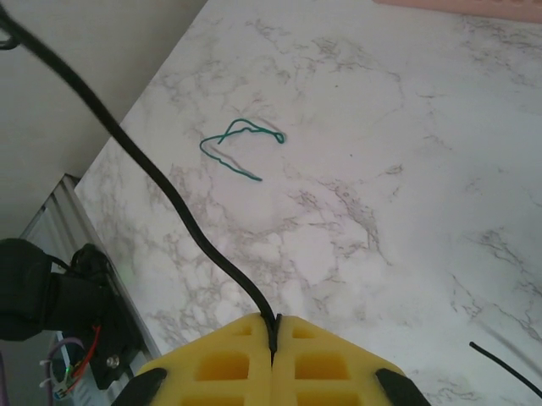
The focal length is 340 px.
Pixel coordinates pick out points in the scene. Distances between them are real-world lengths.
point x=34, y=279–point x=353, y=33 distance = 40.9 cm
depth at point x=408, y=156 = 27.1 cm
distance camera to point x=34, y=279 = 32.2 cm
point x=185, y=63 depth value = 52.5 cm
